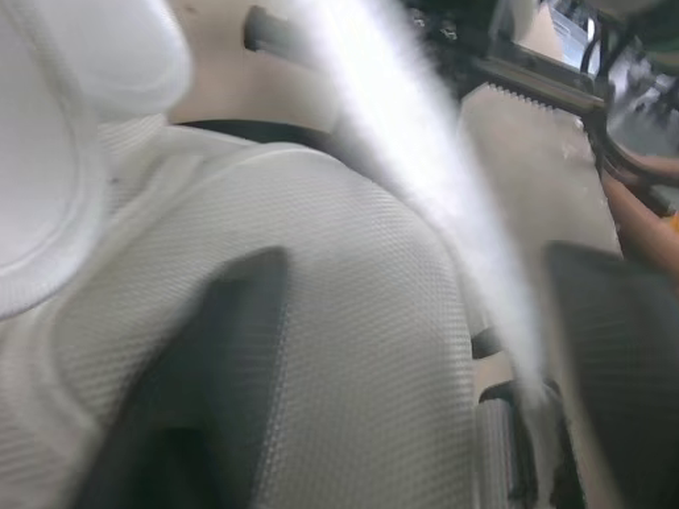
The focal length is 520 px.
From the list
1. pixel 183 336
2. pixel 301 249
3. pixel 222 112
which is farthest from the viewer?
pixel 222 112

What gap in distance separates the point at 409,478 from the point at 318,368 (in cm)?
2.3

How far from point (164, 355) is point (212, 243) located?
0.034m

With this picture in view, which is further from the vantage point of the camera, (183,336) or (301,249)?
(301,249)

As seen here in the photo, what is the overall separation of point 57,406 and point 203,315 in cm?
2.8

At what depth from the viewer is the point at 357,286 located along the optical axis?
0.103 m

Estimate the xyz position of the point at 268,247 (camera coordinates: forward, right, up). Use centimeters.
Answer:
(10.2, -1.4, 0.2)

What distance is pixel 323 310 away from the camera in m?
0.099

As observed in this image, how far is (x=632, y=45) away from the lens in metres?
0.234

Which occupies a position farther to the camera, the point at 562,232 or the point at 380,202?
the point at 562,232

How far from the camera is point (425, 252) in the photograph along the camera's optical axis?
0.112m

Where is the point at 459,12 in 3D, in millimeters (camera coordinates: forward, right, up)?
(143, 34, 69)

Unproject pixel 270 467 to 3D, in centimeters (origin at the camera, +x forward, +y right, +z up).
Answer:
(8.3, -1.1, -3.3)

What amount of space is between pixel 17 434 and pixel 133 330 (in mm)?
22

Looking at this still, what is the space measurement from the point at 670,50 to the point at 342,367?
0.226 metres

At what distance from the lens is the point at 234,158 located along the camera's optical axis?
0.363ft

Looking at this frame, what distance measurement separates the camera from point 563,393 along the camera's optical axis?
8.0 centimetres

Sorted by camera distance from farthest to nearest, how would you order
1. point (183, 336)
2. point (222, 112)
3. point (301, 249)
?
point (222, 112)
point (301, 249)
point (183, 336)

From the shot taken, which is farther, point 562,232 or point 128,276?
point 562,232

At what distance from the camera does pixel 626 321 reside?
7.1 centimetres

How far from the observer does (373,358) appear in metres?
0.094

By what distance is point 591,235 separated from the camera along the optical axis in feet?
0.918
